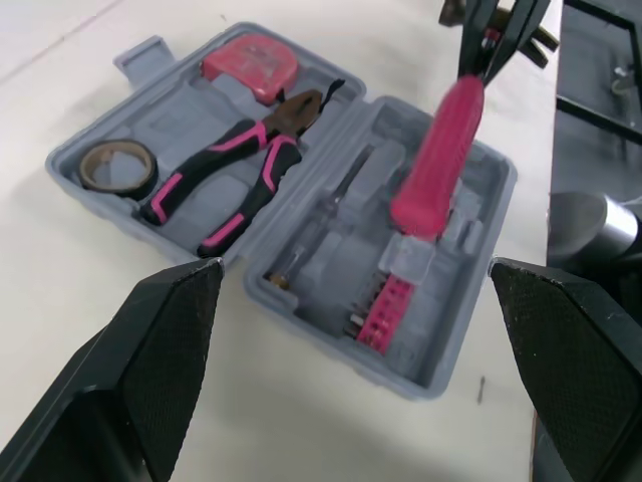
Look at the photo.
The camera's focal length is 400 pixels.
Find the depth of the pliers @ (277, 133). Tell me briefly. Approximately 0.259 m.
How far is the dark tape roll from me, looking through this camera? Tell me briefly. Roughly 0.231 m.
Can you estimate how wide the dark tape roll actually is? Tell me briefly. About 0.042 m.
